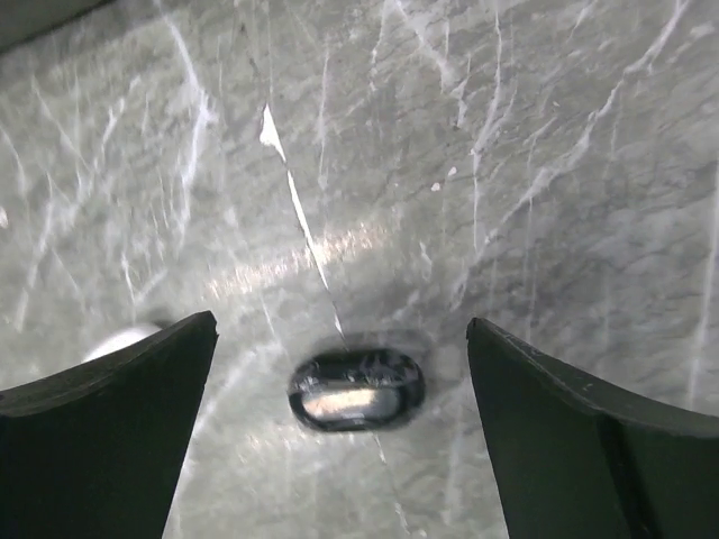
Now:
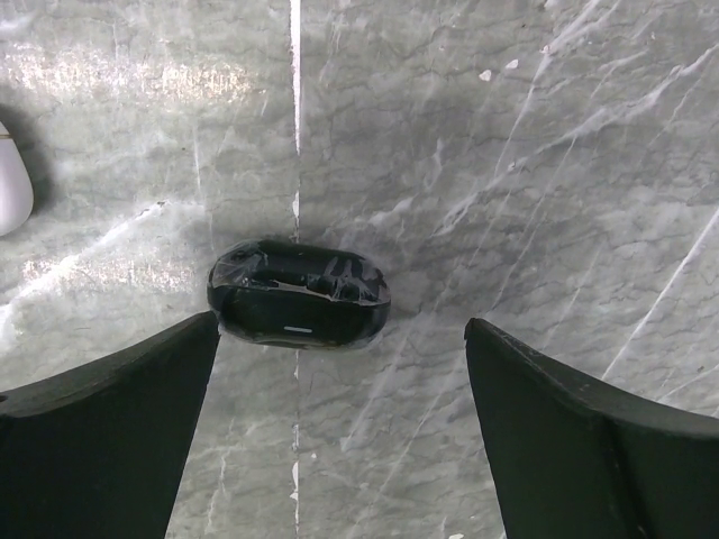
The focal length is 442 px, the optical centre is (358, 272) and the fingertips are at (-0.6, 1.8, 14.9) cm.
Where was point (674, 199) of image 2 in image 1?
[660, 208]
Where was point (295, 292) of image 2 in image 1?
[341, 387]
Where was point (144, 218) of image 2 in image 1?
[247, 363]
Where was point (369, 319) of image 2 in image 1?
[406, 395]
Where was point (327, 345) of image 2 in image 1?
[380, 423]
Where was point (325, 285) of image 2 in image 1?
[361, 376]
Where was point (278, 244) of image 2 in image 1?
[328, 355]
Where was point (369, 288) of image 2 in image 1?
[396, 371]
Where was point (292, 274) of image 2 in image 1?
[337, 374]
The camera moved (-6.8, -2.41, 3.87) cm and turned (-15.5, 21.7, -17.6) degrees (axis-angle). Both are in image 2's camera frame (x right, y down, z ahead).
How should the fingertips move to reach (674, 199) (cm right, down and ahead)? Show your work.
Match in image 1: (660, 208)
Lens distortion: small
With the camera's turn undone = (660, 208) rotated by (15.5, -21.7, 17.6) degrees = (488, 163)
Disparity in x = 488 - 674 = -186 px
Pixels from centre = 488 - 358 = 130 px
Depth = (focal length × move right - pixels from centre × move ahead) / disparity = (442 × (-6.8) - 130 × 3.87) / (-186) = (-3005.6 - 503.1) / (-186) = -3508.7 / (-186) = 18.9 cm
Right of the camera ≈ 13.8 cm
Down from the camera ≈ -3.2 cm
From the fingertips = (right, down, depth) - fingertips = (13.8, -3.2, 18.9) - (-0.6, 1.8, 14.9) = (14.4, -5.0, 4.0) cm
Would the fingertips close on that exact spot? no
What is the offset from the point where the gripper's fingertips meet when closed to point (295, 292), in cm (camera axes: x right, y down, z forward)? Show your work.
Match in image 1: (341, 387)
Lens distortion: small
With the camera's turn undone = (341, 387) rotated by (15.5, -21.7, 17.6) degrees = (148, 232)
Disparity in x = 148 - 295 = -147 px
Pixels from centre = 148 - 358 = -210 px
Depth = (focal length × move right - pixels from centre × move ahead) / disparity = (442 × (-6.8) - (-210) × 3.87) / (-147) = (-3005.6 - (-812.7)) / (-147) = -2192.9 / (-147) = 14.9 cm
Right of the camera = (x - centre x) × depth / focal length = (295 - 358) × 14.9 / 442 = -2.1 cm
Down from the camera = (y - centre y) × depth / focal length = (292 - 272) × 14.9 / 442 = 0.7 cm
From the fingertips = (right, down, depth) - fingertips = (-2.1, 0.7, 14.9) - (-0.6, 1.8, 14.9) = (-1.5, -1.1, 0.0) cm
Would the fingertips close on that exact spot? maybe
